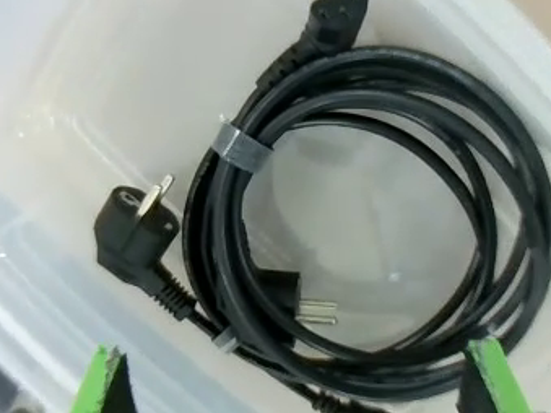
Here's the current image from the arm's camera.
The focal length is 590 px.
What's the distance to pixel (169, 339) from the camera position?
From where the picture was taken, pixel (169, 339) is about 27 cm away.
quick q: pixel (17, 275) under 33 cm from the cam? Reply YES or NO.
YES
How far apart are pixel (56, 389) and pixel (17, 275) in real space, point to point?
The real-world distance between pixel (56, 389) and pixel (17, 275) is approximately 5 cm.
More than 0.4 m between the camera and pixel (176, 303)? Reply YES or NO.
NO
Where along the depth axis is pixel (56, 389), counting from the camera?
The distance from the camera to pixel (56, 389) is 21 cm.
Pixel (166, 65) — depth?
Pixel (166, 65) sits 28 cm from the camera.
